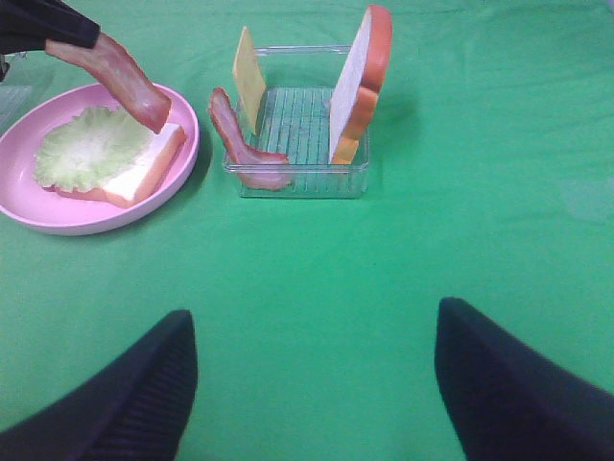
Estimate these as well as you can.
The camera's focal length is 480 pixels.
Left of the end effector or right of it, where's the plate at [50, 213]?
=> The side of the gripper that the plate at [50, 213] is on is the left.
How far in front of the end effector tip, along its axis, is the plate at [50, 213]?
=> Projected onto the approach axis, the distance from the fingertips to the plate at [50, 213] comes to 33.9 cm.
